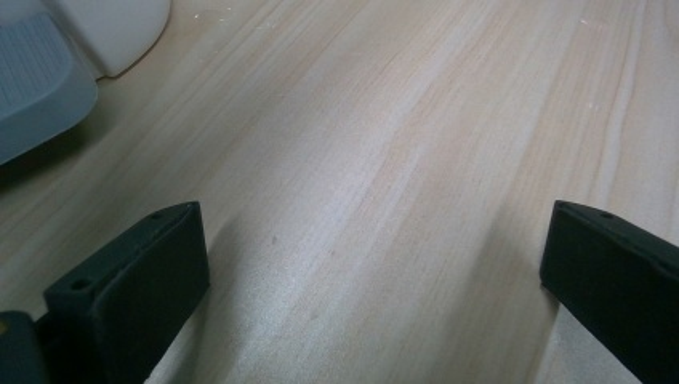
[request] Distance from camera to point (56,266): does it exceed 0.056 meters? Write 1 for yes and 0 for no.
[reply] 1
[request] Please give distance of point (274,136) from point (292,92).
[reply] Somewhere around 2.1 centimeters.
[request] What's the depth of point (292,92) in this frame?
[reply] It's 12.8 centimeters away.
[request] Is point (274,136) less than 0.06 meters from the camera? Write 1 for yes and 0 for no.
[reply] 0
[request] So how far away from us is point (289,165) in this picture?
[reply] Around 11.4 centimeters.
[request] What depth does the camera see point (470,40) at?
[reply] It's roughly 14.1 centimeters from the lens.
